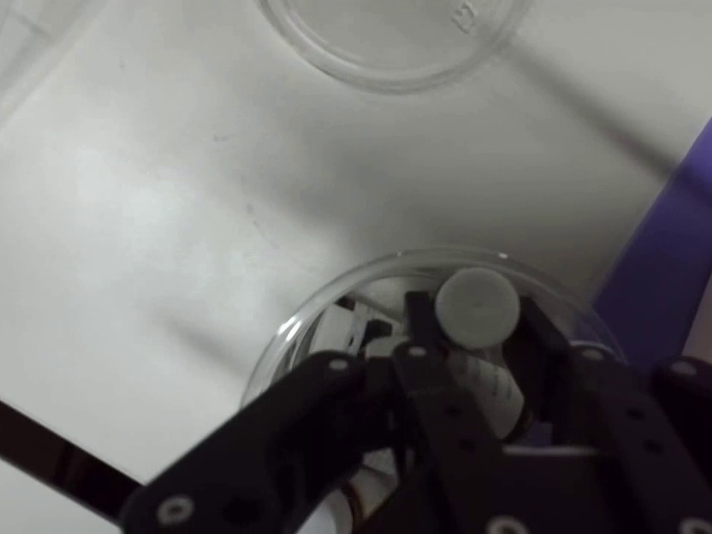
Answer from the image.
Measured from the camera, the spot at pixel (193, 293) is 22.1 centimeters away.
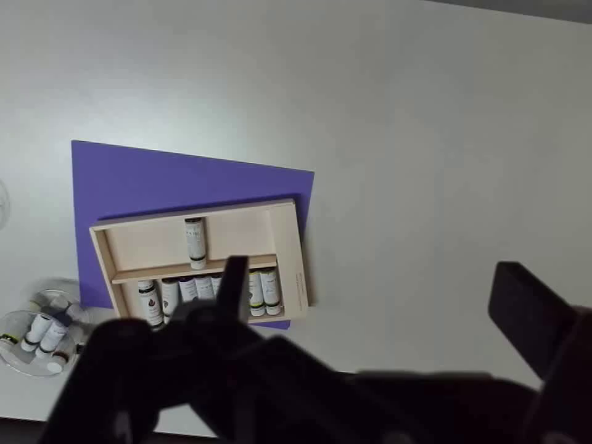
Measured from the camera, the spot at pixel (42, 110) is 58.4 centimeters away.
